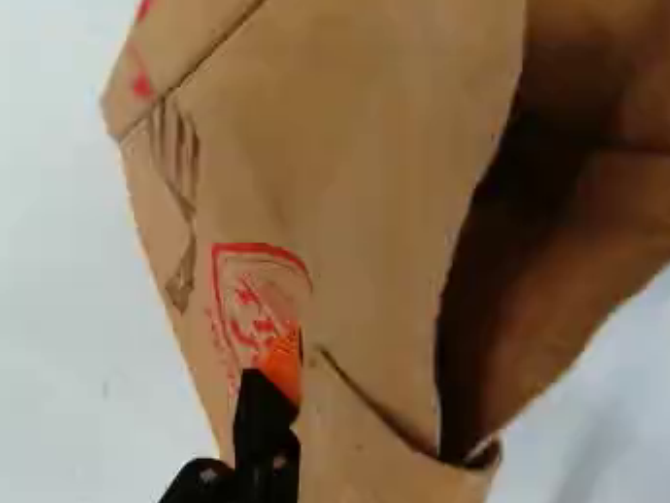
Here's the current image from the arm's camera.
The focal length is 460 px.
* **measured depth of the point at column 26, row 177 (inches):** 13
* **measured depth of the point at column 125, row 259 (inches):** 14
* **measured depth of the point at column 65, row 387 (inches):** 14
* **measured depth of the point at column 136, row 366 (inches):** 14
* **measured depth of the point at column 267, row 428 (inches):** 5
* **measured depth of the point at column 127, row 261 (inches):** 14
